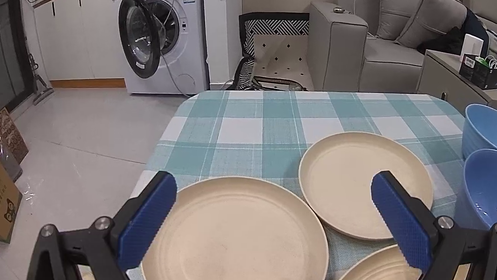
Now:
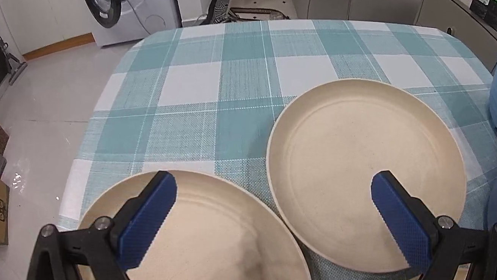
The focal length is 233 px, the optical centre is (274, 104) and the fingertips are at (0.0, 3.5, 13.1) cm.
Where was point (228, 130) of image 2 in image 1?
[270, 161]
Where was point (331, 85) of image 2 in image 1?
[340, 135]
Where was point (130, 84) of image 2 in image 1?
[191, 125]
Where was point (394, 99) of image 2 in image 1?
[385, 145]
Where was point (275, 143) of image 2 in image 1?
[303, 169]
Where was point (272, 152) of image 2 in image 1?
[302, 174]
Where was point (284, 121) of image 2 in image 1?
[308, 156]
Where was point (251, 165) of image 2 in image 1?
[286, 182]
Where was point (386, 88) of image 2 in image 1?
[379, 138]
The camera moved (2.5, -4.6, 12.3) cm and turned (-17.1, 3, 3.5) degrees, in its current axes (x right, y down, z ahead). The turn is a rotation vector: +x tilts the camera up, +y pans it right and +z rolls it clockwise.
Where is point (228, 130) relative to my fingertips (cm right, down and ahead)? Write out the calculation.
Same point in image 1: (270, 161)
Lens distortion: small
With the camera's turn undone = (270, 161) rotated by (17.1, -3, -3.5) degrees = (259, 91)
Shift in y = 91 − 130 = -39 px
Pixels from centre = 91 − 104 = -13 px
Depth = (focal length × move down − pixels from centre × move ahead) / shift = (233 × (-4.6) − (-13) × 12.3) / (-39) = (-1071.8 − (-159.9)) / (-39) = -911.9 / (-39) = 23.4 cm
Right of the camera = (x − centre x) × depth / focal length = (228 − 274) × 23.4 / 233 = -4.6 cm
Down from the camera = (y − centre y) × depth / focal length = (130 − 104) × 23.4 / 233 = 2.6 cm
From the fingertips = (right, down, depth) − fingertips = (-4.6, 2.6, 23.4) − (0.0, 3.5, 13.1) = (-4.6, -0.9, 10.3) cm
Would the fingertips close on that exact spot? no
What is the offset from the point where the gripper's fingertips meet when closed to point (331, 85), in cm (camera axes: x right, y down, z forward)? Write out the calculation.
Same point in image 1: (340, 135)
Lens distortion: too large to triangulate
Depth ≈ 24.7 cm
Right of the camera ≈ 6.3 cm
Down from the camera ≈ -2.1 cm
From the fingertips = (right, down, depth) − fingertips = (6.3, -2.1, 24.7) − (0.0, 3.5, 13.1) = (6.3, -5.6, 11.6) cm
Would the fingertips close on that exact spot? no
